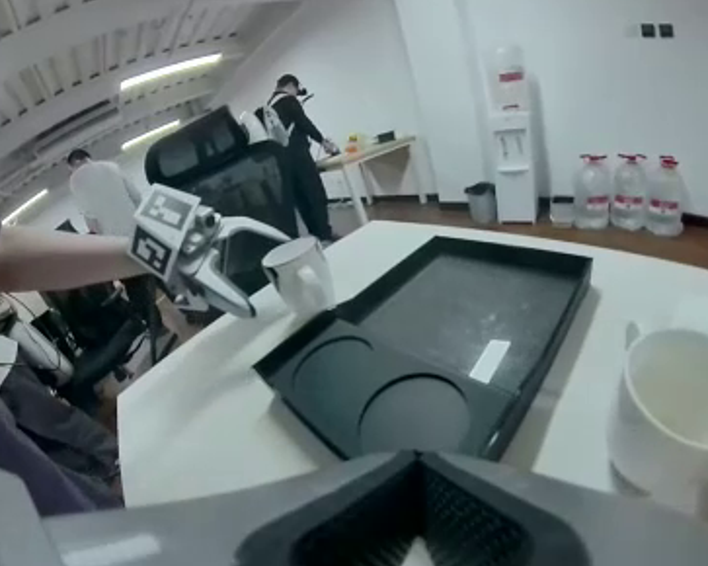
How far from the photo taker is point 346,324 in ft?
1.037

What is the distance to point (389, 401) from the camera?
21.5cm

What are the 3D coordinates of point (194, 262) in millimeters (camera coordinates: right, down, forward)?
(-194, -26, 351)

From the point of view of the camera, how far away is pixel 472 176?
8.045 ft

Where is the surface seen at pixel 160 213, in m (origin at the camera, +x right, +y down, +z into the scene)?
(-0.231, -0.083, 0.333)

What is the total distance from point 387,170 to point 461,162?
1191mm

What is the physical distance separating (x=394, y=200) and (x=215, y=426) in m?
3.610

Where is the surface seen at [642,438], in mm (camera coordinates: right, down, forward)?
(129, 71, 83)

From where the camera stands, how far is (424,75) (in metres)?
2.274

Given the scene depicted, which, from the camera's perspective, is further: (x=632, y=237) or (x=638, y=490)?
(x=632, y=237)

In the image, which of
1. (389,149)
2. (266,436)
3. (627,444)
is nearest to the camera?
(627,444)

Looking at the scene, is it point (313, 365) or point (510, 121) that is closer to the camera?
point (313, 365)

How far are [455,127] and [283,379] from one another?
2.683 meters

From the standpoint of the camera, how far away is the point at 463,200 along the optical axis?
2.654 metres

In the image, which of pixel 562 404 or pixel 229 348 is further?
pixel 229 348

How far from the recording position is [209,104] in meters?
5.689

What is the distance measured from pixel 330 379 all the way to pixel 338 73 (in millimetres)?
3840

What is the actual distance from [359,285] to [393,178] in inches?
131.39

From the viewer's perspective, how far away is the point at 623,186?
4.867 ft

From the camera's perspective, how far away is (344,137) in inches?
142.64

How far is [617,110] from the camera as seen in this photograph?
55.38 inches

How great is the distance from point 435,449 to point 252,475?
16.6 centimetres

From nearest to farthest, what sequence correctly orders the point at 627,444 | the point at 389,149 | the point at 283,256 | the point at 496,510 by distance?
the point at 496,510 < the point at 627,444 < the point at 283,256 < the point at 389,149
